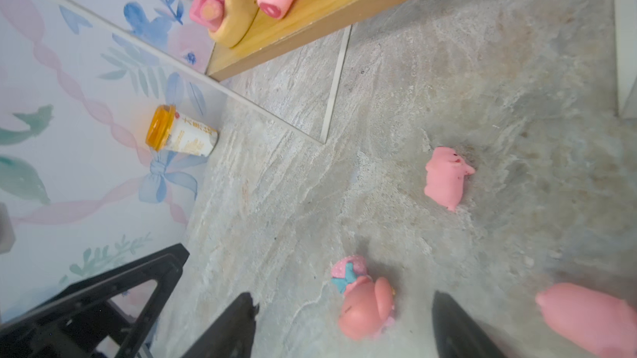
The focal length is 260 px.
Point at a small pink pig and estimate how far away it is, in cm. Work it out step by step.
Pixel: (586, 316)
Opposite edges: (581, 347), (614, 297)
Size in pixels = √((614 - 581)² + (347 - 297)²) = 60 px
Real size ≈ 3.3 cm
Distance from the camera = focal length · real size / size in pixels = 260 · 3.3 / 60 = 14.3 cm
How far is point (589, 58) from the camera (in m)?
0.193
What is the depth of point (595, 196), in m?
0.169
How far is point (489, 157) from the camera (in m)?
0.216
